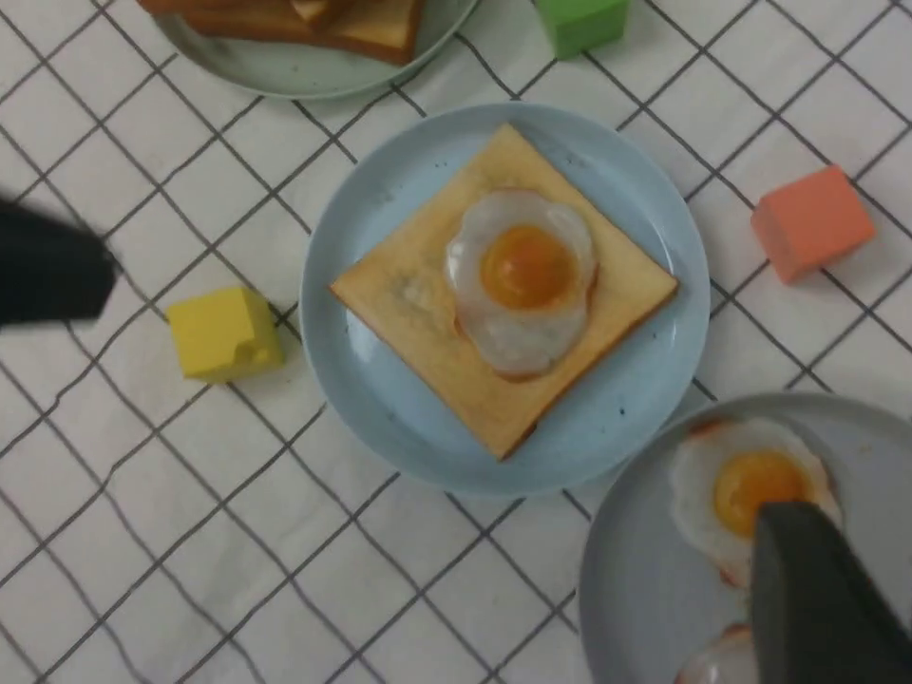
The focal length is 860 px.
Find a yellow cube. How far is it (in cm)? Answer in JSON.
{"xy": [222, 326], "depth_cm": 38.3}
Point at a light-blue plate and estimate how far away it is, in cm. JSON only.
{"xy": [598, 426], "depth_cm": 39.6}
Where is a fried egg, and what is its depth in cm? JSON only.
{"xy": [522, 255], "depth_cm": 38.2}
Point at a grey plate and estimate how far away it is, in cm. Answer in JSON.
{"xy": [656, 604], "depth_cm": 38.3}
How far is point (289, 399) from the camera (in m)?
0.41
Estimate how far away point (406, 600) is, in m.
0.39
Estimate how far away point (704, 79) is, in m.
0.41
